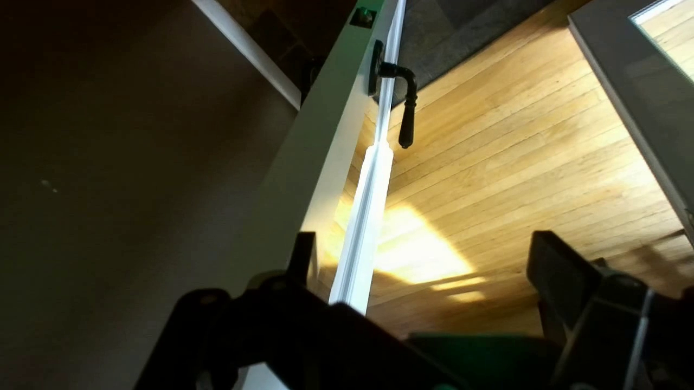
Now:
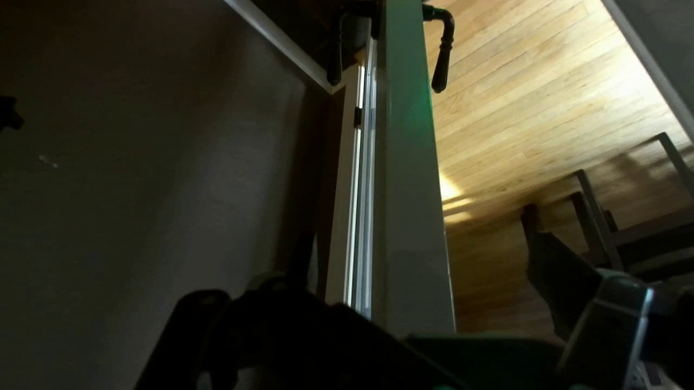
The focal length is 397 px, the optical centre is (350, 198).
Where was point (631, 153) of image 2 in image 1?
[655, 245]
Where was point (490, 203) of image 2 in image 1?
[505, 285]
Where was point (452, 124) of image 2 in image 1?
[464, 197]
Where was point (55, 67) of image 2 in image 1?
[79, 104]
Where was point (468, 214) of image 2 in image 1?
[481, 294]
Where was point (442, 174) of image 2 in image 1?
[453, 248]
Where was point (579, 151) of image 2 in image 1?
[598, 238]
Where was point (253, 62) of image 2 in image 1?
[271, 120]
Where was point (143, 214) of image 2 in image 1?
[129, 247]
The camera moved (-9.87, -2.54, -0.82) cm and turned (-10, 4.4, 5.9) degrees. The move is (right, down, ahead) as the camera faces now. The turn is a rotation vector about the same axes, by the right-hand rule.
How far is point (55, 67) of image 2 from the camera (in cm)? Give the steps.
Same point in image 1: (79, 104)
Lens distortion: small
Corrected for the turn = (79, 104) rotated by (10, -4.4, -5.9) degrees = (2, 53)
Shift in x = 2 − 55 = -53 px
Pixels from centre = 2 − 350 = -348 px
Depth = (focal length × move right − pixels from centre × move ahead) / shift = (397 × (-9.87) − (-348) × (-0.82)) / (-53) = (-3918.39 − 285.36) / (-53) = -4203.75 / (-53) = 79.3 cm
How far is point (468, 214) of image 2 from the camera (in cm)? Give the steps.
Same point in image 1: (481, 294)
Lens distortion: small
Corrected for the turn = (481, 294) rotated by (10, -4.4, -5.9) degrees = (451, 210)
Shift in x = 451 − 468 = -17 px
Pixels from centre = 451 − 350 = 101 px
Depth = (focal length × move right − pixels from centre × move ahead) / shift = (397 × (-9.87) − 101 × (-0.82)) / (-17) = (-3918.39 − (-82.82)) / (-17) = -3835.57 / (-17) = 225.6 cm
